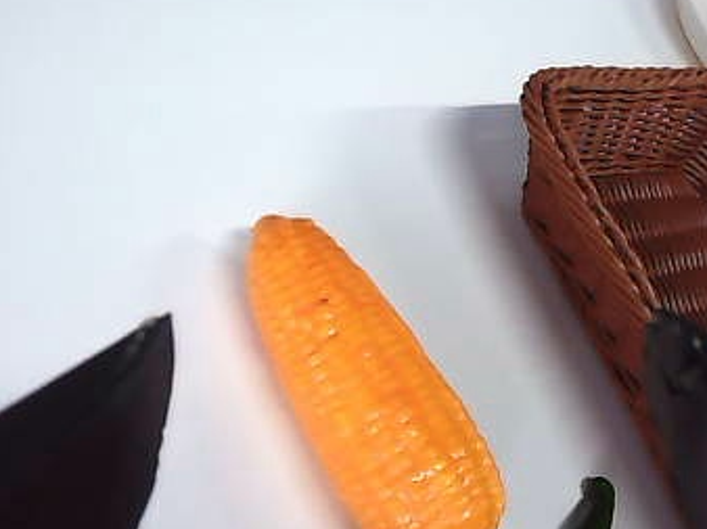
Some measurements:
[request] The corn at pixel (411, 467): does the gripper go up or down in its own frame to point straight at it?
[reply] down
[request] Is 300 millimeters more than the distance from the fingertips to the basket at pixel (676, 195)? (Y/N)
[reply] N
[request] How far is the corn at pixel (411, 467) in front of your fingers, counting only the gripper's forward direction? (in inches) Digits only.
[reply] 5.4
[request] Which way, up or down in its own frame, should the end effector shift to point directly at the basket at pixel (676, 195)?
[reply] down
